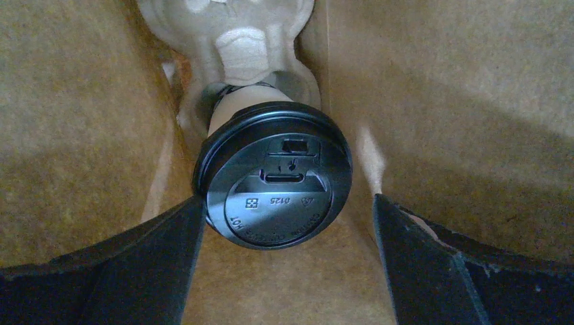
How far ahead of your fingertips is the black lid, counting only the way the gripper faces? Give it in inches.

0.3 in

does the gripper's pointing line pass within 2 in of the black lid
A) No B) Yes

B)

